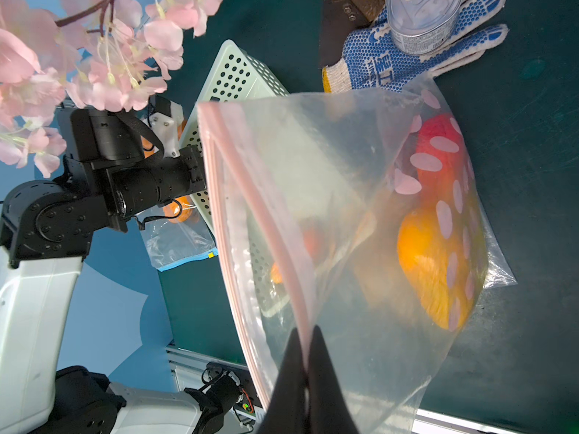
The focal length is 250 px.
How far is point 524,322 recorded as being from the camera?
0.951 feet

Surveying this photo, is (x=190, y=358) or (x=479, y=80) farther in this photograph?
(x=190, y=358)

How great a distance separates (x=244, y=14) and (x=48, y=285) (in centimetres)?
46.3

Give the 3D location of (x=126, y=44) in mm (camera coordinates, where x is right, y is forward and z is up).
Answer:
(-132, 200, 131)

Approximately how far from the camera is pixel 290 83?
0.401 m

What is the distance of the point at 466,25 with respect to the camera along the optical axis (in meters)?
0.258

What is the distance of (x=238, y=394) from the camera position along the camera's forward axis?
1.972ft

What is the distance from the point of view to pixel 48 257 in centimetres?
25.6

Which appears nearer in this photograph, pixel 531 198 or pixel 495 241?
pixel 531 198

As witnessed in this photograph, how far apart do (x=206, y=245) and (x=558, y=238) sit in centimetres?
52.4

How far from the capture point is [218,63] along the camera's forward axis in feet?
1.256

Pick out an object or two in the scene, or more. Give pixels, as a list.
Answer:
- bag (329, 211)

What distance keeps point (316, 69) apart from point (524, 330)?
42.5 centimetres

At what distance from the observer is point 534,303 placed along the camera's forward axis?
0.921 ft

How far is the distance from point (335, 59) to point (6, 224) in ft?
1.329

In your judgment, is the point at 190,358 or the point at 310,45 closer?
the point at 310,45

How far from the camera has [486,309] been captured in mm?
309

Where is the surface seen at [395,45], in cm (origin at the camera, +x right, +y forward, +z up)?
(13.4, 29.6, 20.2)
